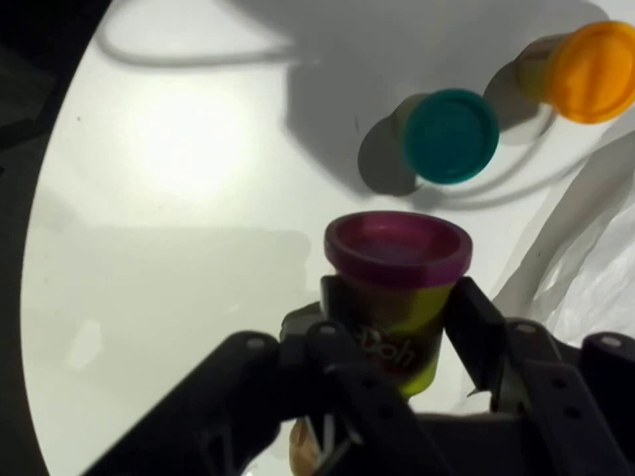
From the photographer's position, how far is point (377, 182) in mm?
320

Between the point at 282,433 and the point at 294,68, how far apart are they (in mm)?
280

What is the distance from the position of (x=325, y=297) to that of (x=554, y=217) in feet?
0.835

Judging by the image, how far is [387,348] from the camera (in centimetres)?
16.1

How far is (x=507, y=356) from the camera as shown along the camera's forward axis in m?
0.117

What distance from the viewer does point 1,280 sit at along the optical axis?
1111mm

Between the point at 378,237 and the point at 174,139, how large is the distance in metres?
0.165

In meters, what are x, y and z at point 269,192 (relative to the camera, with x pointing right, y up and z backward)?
(-0.031, 0.030, -0.315)

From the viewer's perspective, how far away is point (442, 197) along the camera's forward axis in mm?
328

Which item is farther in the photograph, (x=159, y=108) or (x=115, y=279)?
(x=115, y=279)

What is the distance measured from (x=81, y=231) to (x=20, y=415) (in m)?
1.225

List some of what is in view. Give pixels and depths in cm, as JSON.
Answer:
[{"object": "purple-lidded tub", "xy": [401, 280], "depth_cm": 14.8}]

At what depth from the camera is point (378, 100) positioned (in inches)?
11.80

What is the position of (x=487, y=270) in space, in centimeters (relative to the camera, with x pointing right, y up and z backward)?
(12.3, -2.3, -35.4)

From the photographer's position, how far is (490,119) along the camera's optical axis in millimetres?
257

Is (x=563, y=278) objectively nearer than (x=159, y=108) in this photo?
No

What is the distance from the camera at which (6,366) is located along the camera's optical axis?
119.7cm

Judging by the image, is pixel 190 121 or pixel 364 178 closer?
pixel 190 121
